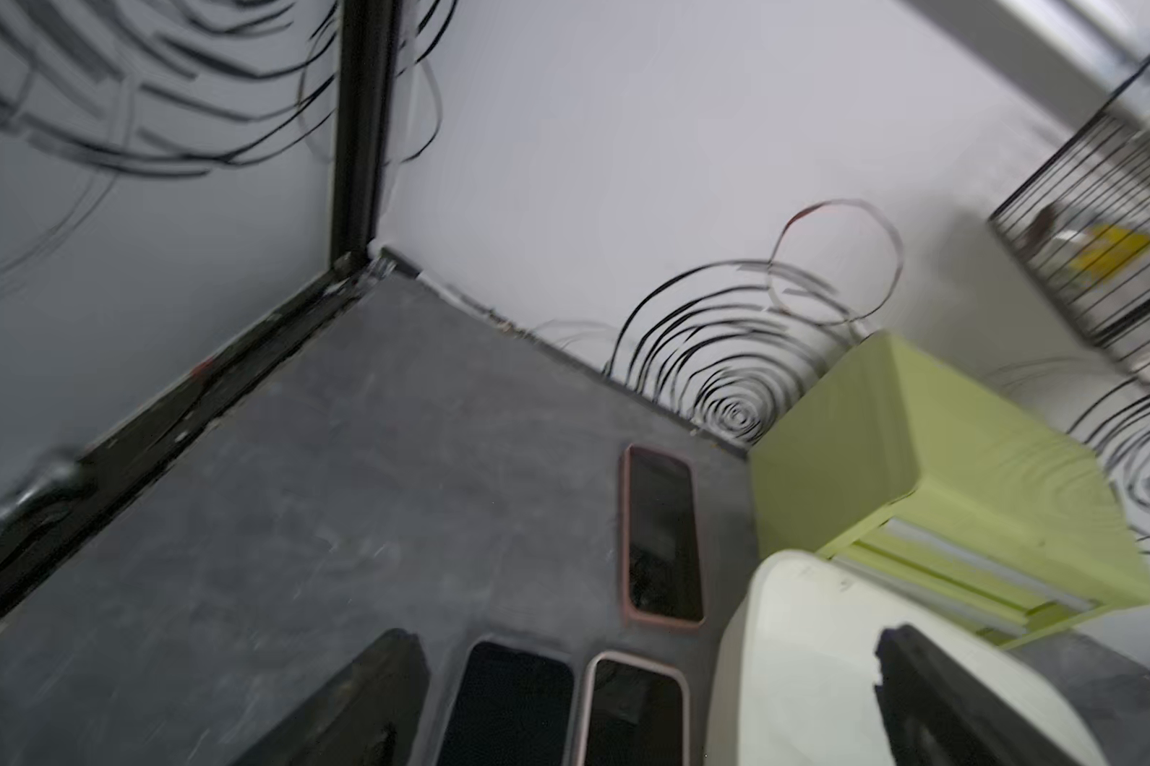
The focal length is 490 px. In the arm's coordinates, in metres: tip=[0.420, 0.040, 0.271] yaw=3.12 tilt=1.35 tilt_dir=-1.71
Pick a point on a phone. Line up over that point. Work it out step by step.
Phone: at (634, 715)
Where the gripper would land: below the picture
Error right in the picture ≈ 0.118 m
Error up in the picture ≈ 0.060 m
Picture right, in the arm's axes = (cos(yaw), sin(yaw)) = (cos(3.12), sin(3.12)) = (-1.000, 0.022)
Picture up, in the arm's axes = (-sin(yaw), cos(yaw)) = (-0.022, -1.000)
Move = error right × picture right + error up × picture up = 0.118 × (-1.000, 0.022) + 0.060 × (-0.022, -1.000) = (-0.119, -0.057) m
New position = tip + move = (0.420, 0.040) + (-0.119, -0.057) = (0.301, -0.017) m
Length of the move = √((-0.119)² + (-0.057)²) = 0.132 m
Already lined up (within 0.02 m)? 0.132 ≥ 0.02, so no
